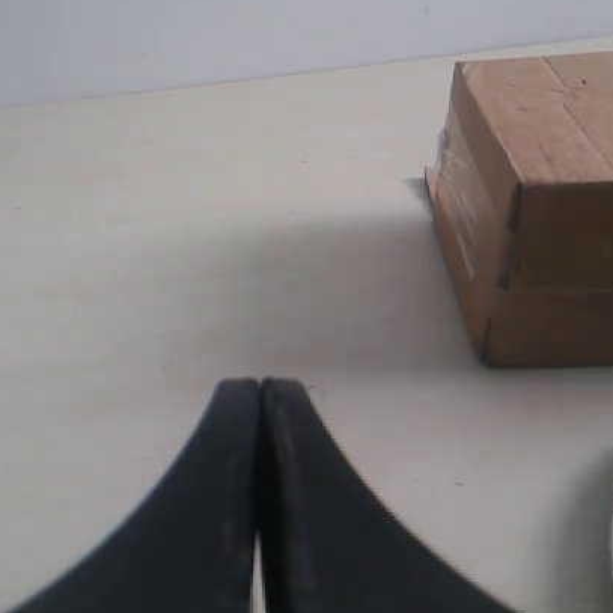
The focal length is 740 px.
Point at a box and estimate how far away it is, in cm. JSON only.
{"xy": [601, 225], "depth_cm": 30.8}
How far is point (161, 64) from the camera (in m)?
0.668
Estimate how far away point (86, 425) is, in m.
0.358
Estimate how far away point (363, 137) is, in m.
0.575
